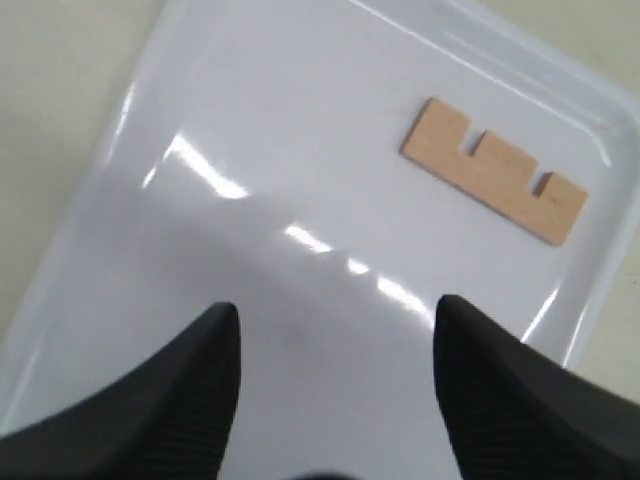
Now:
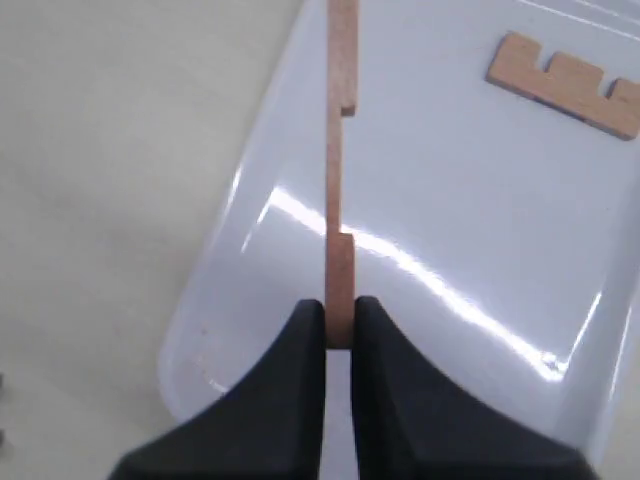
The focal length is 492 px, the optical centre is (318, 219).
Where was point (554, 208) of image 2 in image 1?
hidden
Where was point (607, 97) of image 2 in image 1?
[536, 195]
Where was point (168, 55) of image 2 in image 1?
out of view
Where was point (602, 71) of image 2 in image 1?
[535, 163]
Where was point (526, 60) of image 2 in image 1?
[450, 138]
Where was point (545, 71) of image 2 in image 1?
[471, 155]
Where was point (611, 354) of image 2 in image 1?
out of view
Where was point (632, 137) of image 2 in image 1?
[557, 247]
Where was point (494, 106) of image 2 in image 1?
[407, 192]
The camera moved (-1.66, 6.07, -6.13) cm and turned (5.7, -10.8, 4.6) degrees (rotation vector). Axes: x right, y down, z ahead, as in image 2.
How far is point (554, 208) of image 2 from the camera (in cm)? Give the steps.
Match in image 1: hidden, so can't triangulate
Estimated depth ~ 24.0 cm
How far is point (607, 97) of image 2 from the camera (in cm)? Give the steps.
Match in image 1: (536, 195)
Lens distortion: small
Without the rotation = (536, 195) rotated by (-5.7, 10.8, -4.6) degrees = (657, 221)
Shift in y = 221 - 97 = 124 px
Pixels from centre = 221 - 219 = 2 px
Depth = (focal length * move down - pixels from centre * move ahead) / shift = (492 * 6.07 - 2 * (-6.13)) / 124 = (2986.44 - (-12.26)) / 124 = 2998.7 / 124 = 24.2 cm
